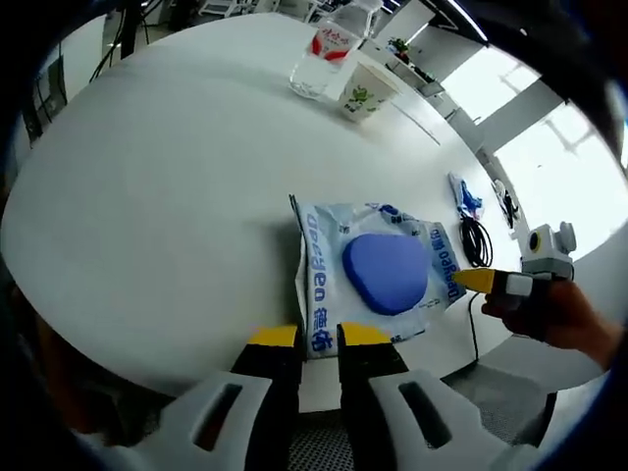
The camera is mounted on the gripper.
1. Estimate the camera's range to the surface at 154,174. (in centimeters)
Estimated at 11 centimeters.
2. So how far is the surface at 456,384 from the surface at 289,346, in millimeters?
It comes to 276 millimeters.
